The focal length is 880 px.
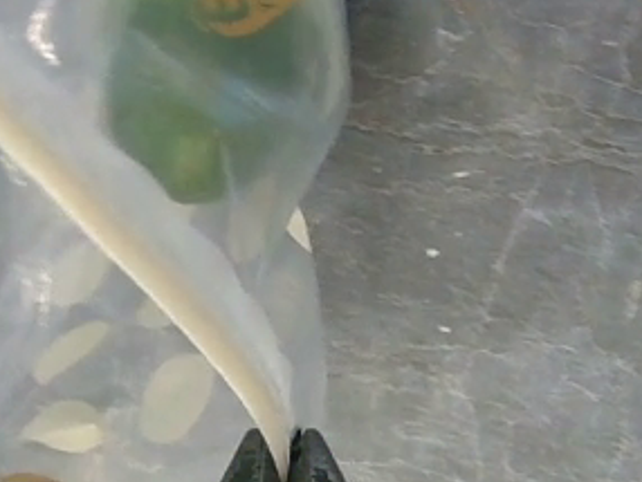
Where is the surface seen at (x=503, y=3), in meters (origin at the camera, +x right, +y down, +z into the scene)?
(0.055, -0.071, 0.276)

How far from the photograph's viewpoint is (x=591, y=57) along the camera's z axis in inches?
10.43

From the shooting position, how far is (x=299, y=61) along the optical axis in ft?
0.951

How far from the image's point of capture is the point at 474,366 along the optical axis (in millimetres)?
290

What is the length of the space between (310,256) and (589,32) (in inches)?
4.60

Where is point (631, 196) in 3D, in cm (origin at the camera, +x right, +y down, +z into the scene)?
(9.1, -1.3, 26.2)

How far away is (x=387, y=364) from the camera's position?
305 millimetres

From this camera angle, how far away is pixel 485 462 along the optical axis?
290 millimetres

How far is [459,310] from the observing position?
0.955ft

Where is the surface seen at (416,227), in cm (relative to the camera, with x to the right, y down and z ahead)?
(3.2, -0.4, 29.6)

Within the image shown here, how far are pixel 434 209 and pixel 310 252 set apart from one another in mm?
49

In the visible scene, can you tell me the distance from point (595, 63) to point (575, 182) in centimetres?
3.5

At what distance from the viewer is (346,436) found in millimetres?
315

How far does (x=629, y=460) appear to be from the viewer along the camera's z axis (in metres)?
0.267

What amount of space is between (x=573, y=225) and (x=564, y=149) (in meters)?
0.023

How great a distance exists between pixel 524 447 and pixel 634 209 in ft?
0.273

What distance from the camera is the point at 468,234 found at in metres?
0.287
